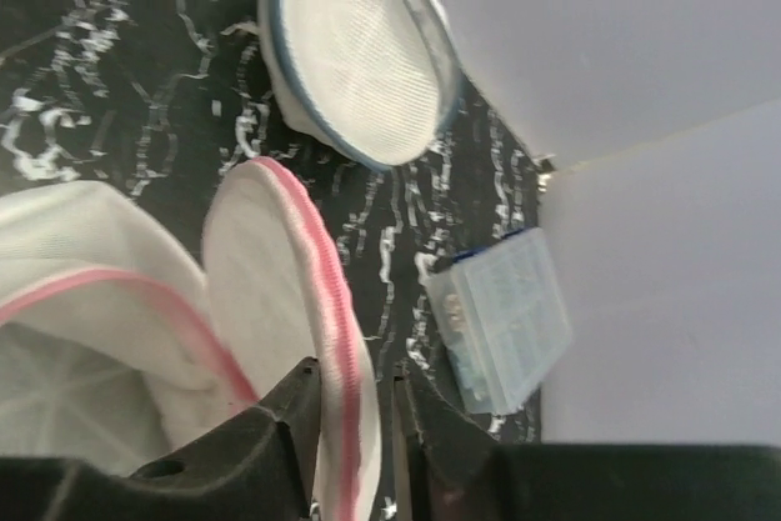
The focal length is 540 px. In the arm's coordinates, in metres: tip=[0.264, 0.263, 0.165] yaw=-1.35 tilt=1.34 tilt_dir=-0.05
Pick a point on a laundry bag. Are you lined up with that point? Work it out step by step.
Laundry bag: pixel (100, 344)
Spot straight below the gripper: (111, 422)
Offset right in the picture ≈ -0.016 m
Offset up in the picture ≈ 0.031 m
Picture right, in the arm's axes = (cos(yaw), sin(yaw)) = (cos(-1.35), sin(-1.35)) = (0.219, -0.976)
Picture up, in the arm's axes = (-sin(yaw), cos(yaw)) = (0.976, 0.219)
Move = offset right × picture right + offset up × picture up = -0.016 × (0.219, -0.976) + 0.031 × (0.976, 0.219) = (0.027, 0.022) m
New position = tip + move = (0.264, 0.263) + (0.027, 0.022) = (0.291, 0.285) m
Distance to move = √(0.027² + 0.022²) = 0.035 m
Lined up (within 0.02 m)? 0.035 ≥ 0.02, so no
